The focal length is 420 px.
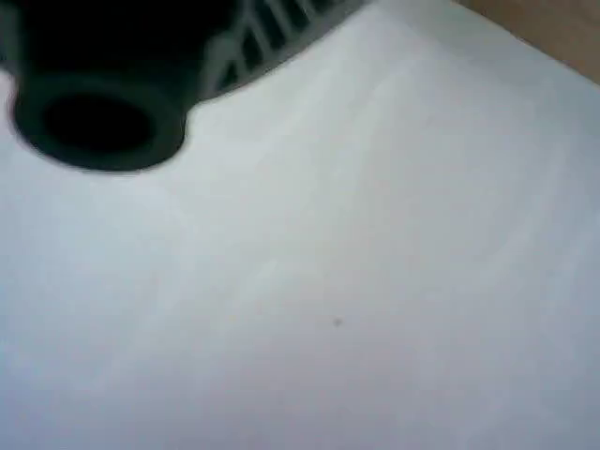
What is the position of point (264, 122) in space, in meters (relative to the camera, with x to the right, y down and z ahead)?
(-0.027, -0.061, 0.251)

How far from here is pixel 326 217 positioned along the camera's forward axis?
25.6 cm

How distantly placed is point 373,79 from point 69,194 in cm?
18.9

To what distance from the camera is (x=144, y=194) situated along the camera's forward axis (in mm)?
245

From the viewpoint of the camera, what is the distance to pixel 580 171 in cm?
27.1

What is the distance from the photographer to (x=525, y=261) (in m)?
0.268

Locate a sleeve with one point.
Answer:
(98, 117)

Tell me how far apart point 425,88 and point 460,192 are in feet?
0.222

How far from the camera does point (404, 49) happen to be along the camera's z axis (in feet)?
0.848

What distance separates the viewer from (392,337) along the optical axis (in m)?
0.261

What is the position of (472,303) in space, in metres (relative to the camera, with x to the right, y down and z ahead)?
(0.101, 0.049, 0.265)

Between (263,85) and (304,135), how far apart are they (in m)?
0.037

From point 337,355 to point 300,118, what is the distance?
0.145 m

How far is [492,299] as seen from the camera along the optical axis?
0.267m

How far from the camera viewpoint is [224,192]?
24.9cm
